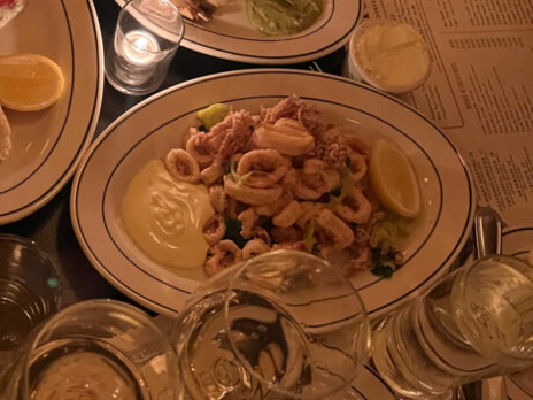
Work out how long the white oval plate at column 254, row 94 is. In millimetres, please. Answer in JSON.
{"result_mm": 263}
